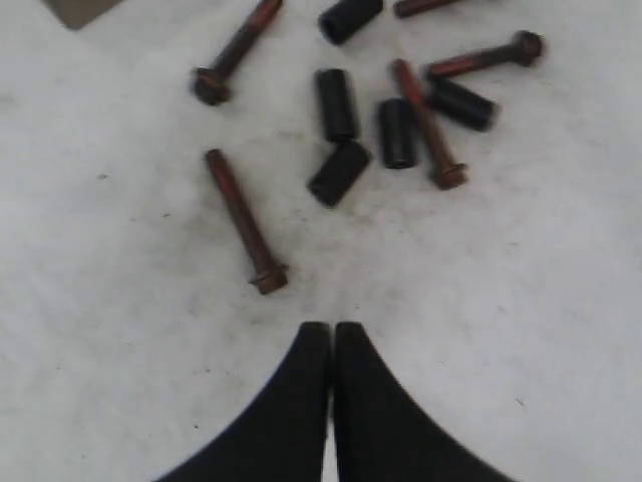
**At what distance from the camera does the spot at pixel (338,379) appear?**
0.101 metres

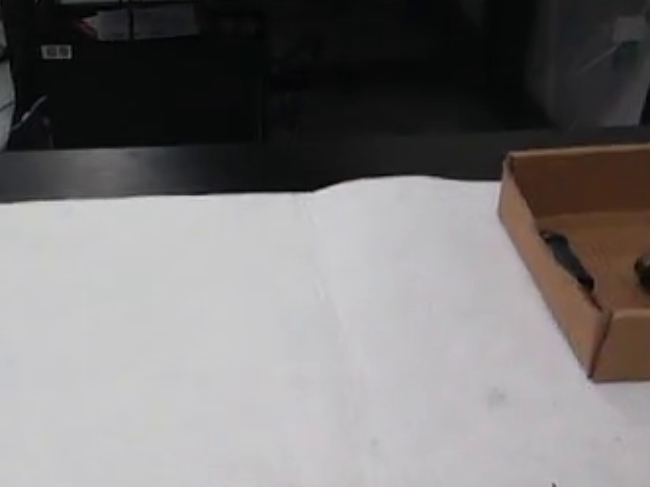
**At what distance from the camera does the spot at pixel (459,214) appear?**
0.568 metres

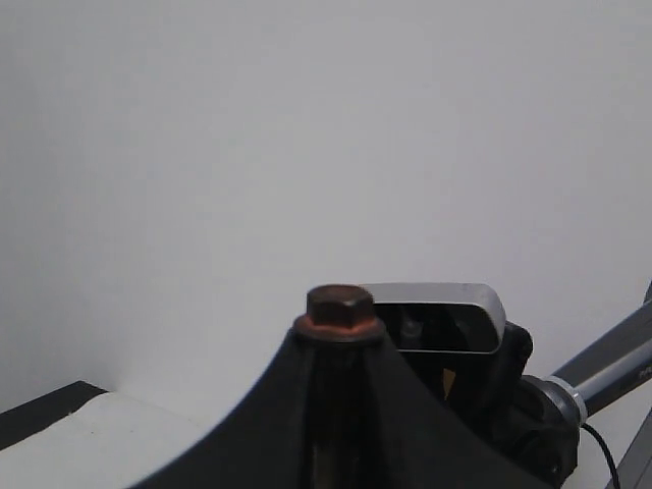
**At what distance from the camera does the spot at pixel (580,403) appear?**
0.349 metres

